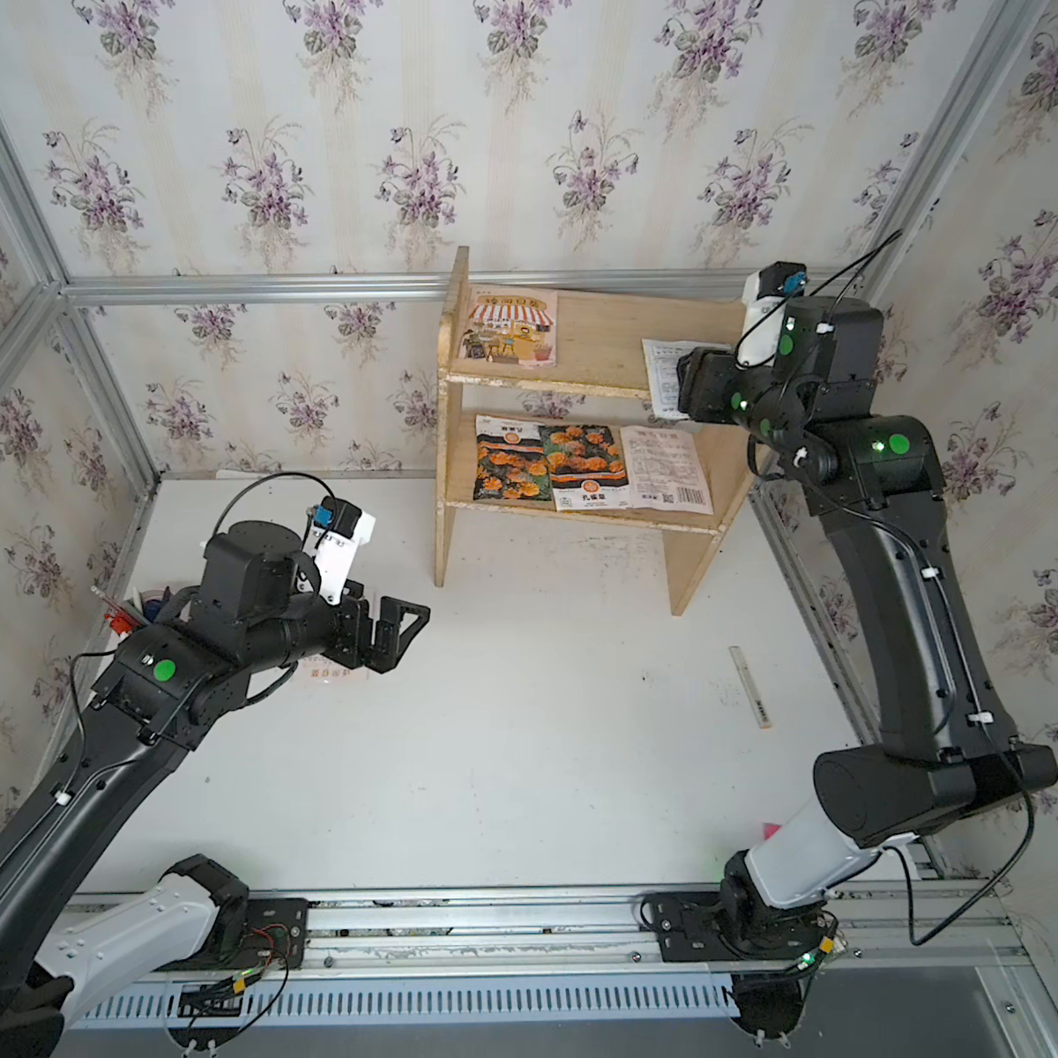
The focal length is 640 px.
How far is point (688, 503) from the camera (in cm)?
89.4
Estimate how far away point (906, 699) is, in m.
0.440
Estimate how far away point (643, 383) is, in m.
0.729
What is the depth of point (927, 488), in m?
0.452
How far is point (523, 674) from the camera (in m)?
0.960
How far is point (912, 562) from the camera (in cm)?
43.9
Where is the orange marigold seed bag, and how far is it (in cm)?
(586, 465), 94.6 cm
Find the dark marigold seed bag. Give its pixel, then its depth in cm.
(513, 461), 94.2 cm
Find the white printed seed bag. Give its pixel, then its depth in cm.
(665, 472), 93.1 cm
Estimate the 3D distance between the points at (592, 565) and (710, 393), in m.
0.525
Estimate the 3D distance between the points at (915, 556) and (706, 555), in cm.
47.6
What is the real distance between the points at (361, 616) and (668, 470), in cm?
56.9
